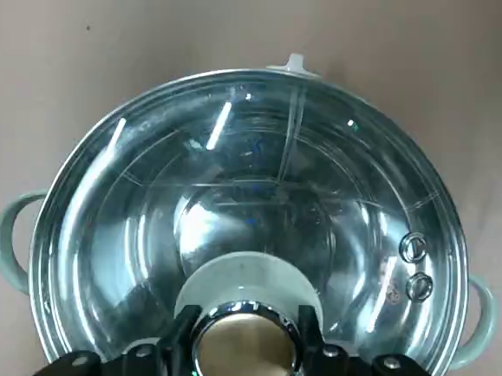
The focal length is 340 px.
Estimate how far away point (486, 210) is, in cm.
31.9
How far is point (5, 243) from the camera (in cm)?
20.0
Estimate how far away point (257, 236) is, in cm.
25.8
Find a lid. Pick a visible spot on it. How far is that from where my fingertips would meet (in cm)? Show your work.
Where the fingertips would meet: pixel (249, 321), depth ~ 15.6 cm
Lid: pixel (272, 162), depth ~ 23.9 cm
Ahead = object depth - fingertip depth = 23.9 - 15.6 = 8.3 cm
Right of the fingertips ~ 1.2 cm
Down from the fingertips ~ -8.6 cm
Straight-line distance = sqrt(ahead**2 + right**2 + down**2) = sqrt(8.3**2 + 1.2**2 + (-8.6)**2) = 12.0 cm
